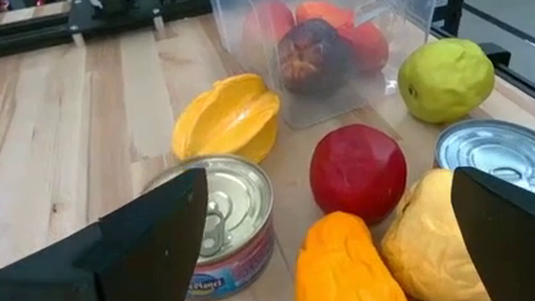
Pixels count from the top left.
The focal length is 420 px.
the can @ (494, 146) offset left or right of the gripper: Right 128 mm.
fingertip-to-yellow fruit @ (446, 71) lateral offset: Right 105 mm.
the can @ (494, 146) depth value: 295 mm.
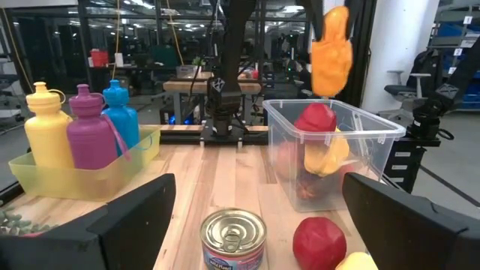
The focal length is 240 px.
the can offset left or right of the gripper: Left 20 mm.
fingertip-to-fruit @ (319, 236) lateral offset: Right 82 mm.
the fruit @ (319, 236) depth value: 290 mm.
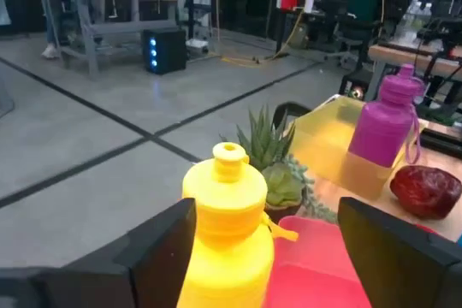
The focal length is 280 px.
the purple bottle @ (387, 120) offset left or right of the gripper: Right 185 mm.
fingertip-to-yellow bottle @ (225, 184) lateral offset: Left 22 mm.
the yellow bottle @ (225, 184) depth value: 145 mm.
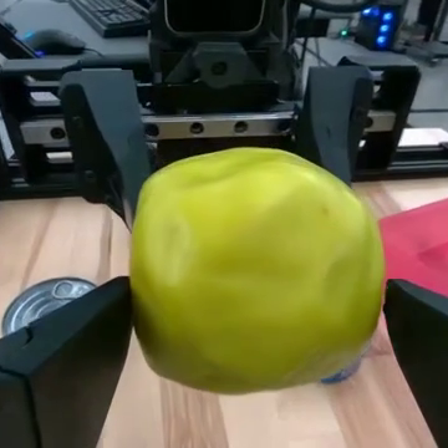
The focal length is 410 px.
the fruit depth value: 87 mm.
